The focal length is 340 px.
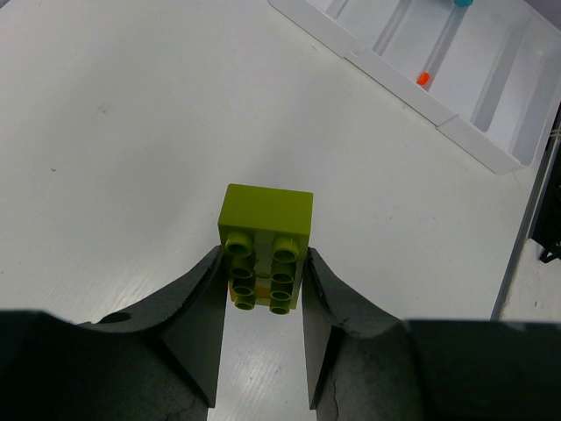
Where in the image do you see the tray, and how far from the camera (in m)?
(491,96), 0.512 m

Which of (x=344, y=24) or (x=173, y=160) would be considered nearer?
(x=173, y=160)

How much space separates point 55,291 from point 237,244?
0.30 m

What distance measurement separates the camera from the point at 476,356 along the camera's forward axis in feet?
0.10

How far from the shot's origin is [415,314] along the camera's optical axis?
433 mm

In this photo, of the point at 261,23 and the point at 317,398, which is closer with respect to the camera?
the point at 317,398

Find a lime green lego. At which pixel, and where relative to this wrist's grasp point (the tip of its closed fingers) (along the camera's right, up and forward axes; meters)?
(265, 246), offset (0.001, 0.006, -0.028)

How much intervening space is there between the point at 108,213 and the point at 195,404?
1.028 ft

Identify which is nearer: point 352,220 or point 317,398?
point 317,398

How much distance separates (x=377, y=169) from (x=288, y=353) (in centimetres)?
25.5

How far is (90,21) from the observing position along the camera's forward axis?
0.38m

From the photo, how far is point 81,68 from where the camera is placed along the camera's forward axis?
1.217ft

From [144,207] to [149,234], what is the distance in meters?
0.03

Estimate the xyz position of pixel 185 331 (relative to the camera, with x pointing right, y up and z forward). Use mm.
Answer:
(-21, -26, 75)

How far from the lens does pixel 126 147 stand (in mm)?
370

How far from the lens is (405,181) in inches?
18.27

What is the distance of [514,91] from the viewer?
549 mm

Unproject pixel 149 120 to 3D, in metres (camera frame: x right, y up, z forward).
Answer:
(-0.145, 0.103, 0.382)

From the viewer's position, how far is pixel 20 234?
328mm
